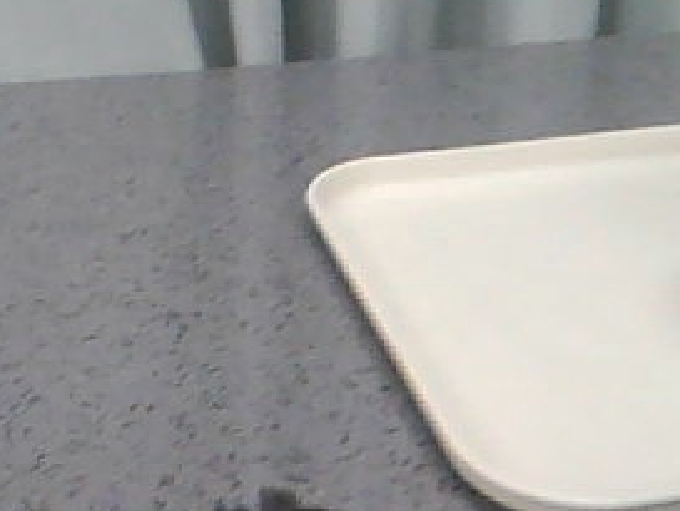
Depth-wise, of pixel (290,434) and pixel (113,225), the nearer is pixel (290,434).
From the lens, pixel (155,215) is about 46.6cm away.
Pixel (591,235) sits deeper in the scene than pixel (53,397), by 9.4cm.
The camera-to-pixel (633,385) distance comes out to 36.5cm.
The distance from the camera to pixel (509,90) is 59.0cm.
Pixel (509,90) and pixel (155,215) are 20.4cm apart.
